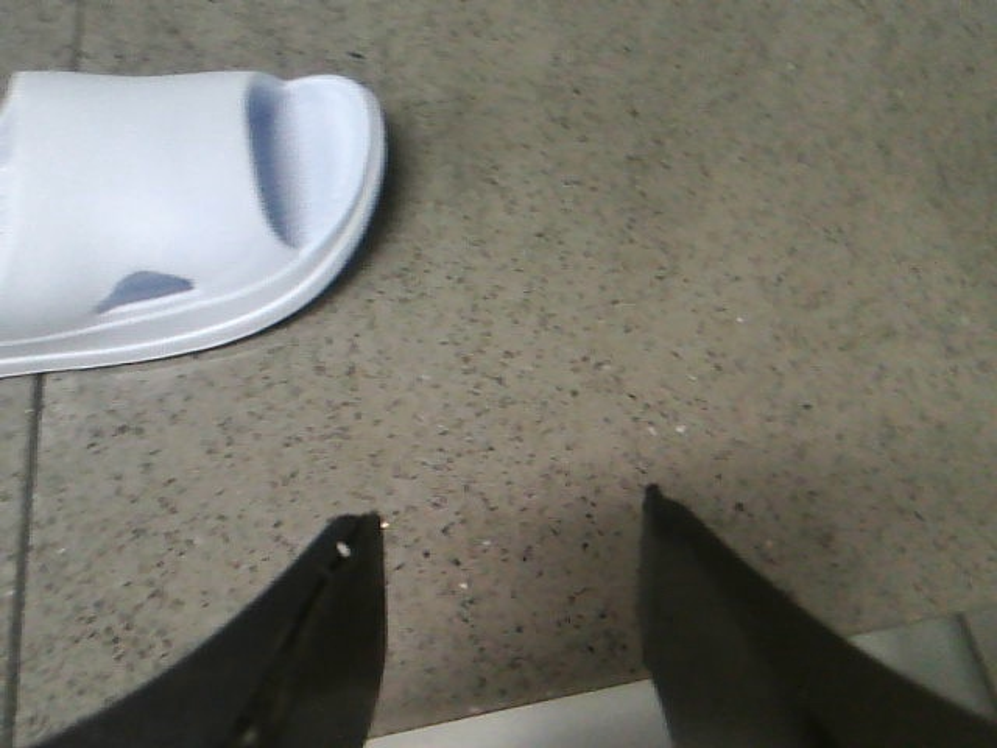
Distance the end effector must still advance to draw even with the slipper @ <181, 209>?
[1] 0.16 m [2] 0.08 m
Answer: 1
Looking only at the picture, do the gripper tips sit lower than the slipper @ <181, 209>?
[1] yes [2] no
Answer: 1
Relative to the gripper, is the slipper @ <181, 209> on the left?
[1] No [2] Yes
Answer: 2
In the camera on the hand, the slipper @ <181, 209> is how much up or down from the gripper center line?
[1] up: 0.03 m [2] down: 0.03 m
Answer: 1
